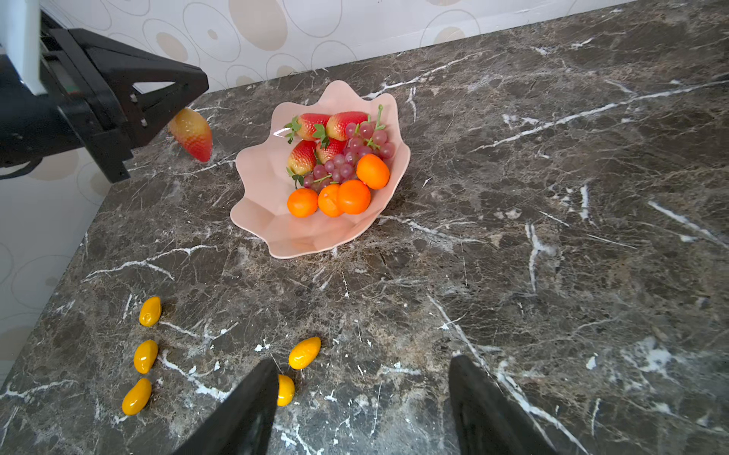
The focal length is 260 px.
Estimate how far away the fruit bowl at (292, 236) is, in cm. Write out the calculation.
Real span ≈ 23.8 cm
Edge pixels: (263, 240), (381, 94)
Span in the image = √((381 - 263)² + (240 - 94)²) = 188 px
Depth = focal length × real span / span in the image = 260 × 23.8 / 188 = 32.9 cm
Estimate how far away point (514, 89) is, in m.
0.361
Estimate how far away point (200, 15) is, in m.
0.482
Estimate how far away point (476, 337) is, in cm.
26.0
